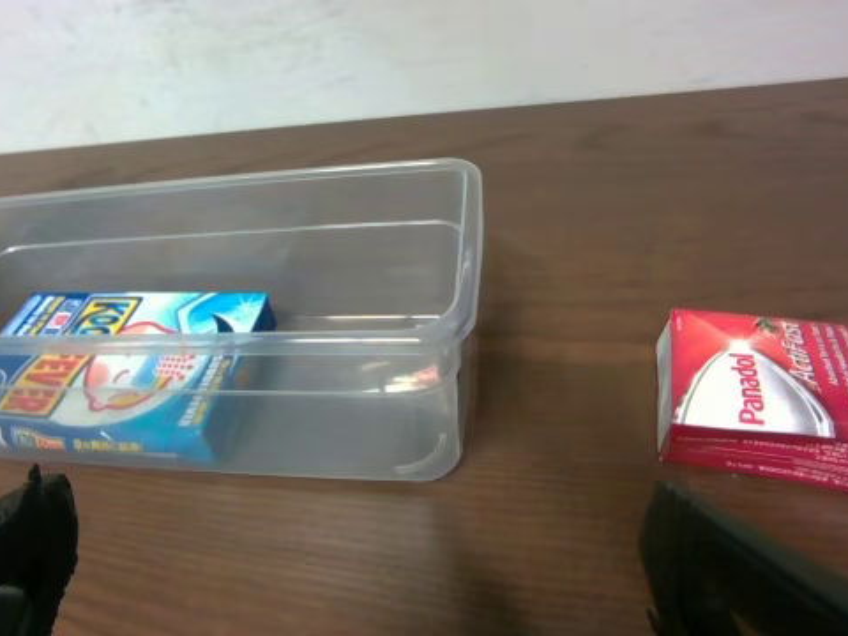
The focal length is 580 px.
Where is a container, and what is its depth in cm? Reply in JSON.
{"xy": [348, 239], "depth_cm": 31.7}
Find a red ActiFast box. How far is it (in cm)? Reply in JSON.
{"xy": [792, 407], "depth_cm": 21.7}
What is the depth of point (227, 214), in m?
0.322
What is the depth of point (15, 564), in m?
0.080
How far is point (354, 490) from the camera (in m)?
0.262
